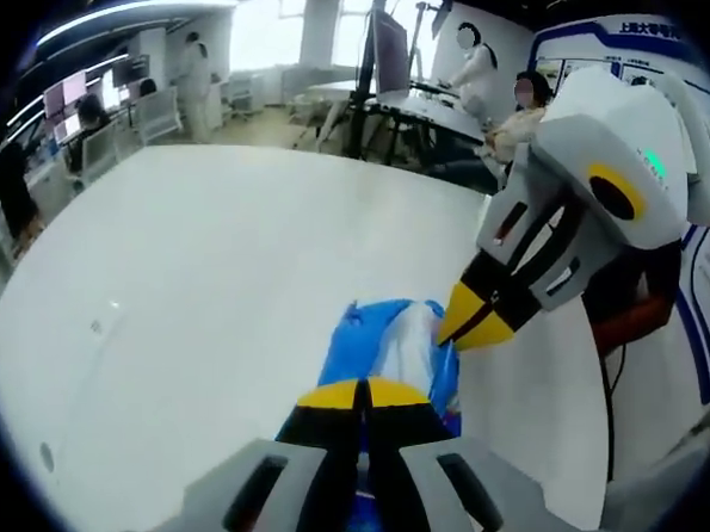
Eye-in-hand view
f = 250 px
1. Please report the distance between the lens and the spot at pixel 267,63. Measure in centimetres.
about 320.9 centimetres
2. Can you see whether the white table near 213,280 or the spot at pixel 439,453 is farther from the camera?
the white table near 213,280
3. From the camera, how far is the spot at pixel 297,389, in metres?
about 0.173 metres
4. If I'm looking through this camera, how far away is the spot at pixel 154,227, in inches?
about 11.2 inches
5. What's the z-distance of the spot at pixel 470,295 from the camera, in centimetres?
about 13.1 centimetres
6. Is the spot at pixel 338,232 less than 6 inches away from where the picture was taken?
no
